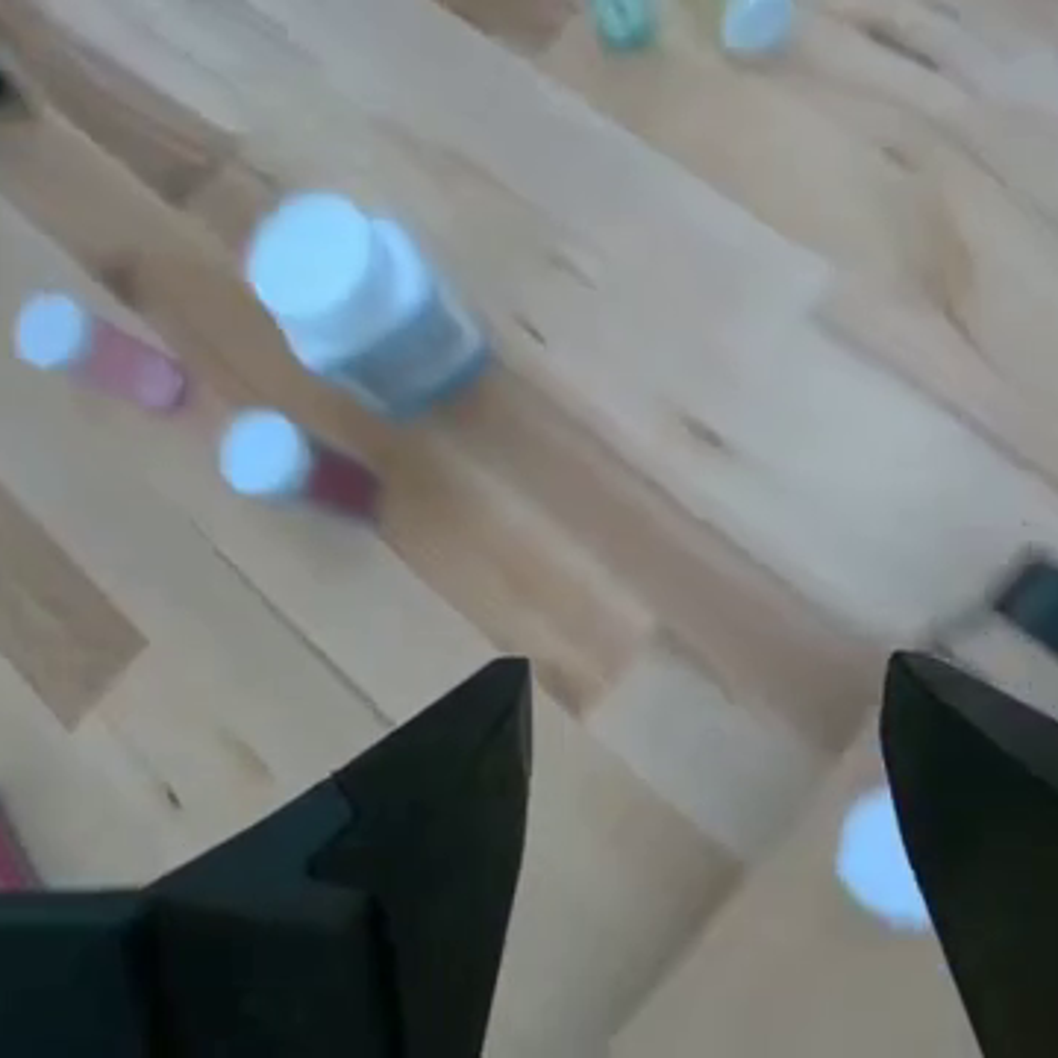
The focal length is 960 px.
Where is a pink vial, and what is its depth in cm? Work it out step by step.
Location: (69, 342)
Endpoints: (18, 318), (186, 380)
Apparent size = sqrt((186 - 18)^2 + (380 - 318)^2) = 179 px
Physical size: about 6.3 cm
Distance = focal length * physical size / apparent size = 960 * 6.3 / 179 = 33.8 cm
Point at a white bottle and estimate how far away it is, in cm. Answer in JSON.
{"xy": [383, 333], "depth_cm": 29.3}
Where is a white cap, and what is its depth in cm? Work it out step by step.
Location: (265, 445)
Endpoints: (221, 452), (312, 452)
Apparent size = 312 - 221 = 91 px
Physical size: about 2.9 cm
Distance = focal length * physical size / apparent size = 960 * 2.9 / 91 = 30.6 cm
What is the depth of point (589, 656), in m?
0.32
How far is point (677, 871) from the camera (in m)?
0.30
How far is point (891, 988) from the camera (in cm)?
24.3
